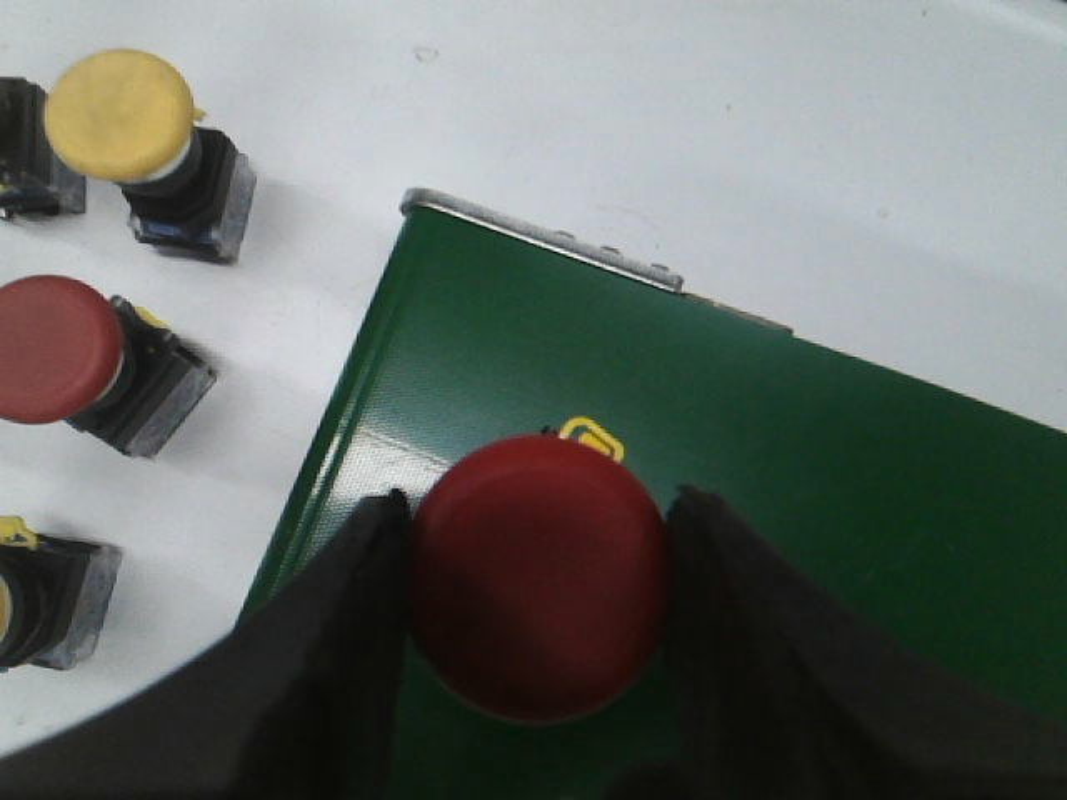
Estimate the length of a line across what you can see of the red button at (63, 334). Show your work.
True size ≈ 3.5 cm
Endpoints: (63, 277), (63, 419)
Size in the image = 419 - 277 = 142 px
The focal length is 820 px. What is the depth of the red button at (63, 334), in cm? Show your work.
Distance from the camera = focal length × true size / size in the image = 820 × 3.5 / 142 = 20.2 cm
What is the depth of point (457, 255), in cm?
22.0
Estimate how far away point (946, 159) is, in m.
0.312
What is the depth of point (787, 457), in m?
0.215
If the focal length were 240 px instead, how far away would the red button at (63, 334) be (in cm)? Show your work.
Distance from the camera = focal length × true size / size in the image = 240 × 3.5 / 142 = 5.9 cm
